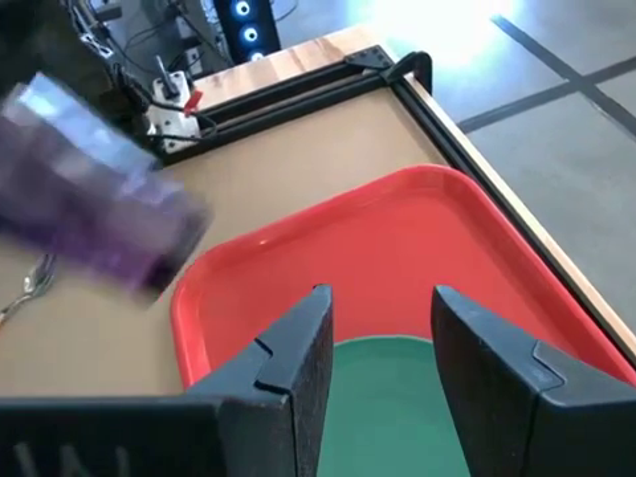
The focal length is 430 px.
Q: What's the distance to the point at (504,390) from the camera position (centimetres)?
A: Roughly 6.8 cm from the viewpoint.
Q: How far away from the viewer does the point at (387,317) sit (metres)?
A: Its depth is about 0.418 m.
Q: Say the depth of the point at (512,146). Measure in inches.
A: The depth is 65.9 in.
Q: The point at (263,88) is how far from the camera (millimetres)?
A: Around 659 mm.
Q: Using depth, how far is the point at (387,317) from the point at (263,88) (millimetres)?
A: Around 416 mm.
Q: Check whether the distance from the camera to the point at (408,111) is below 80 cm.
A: yes
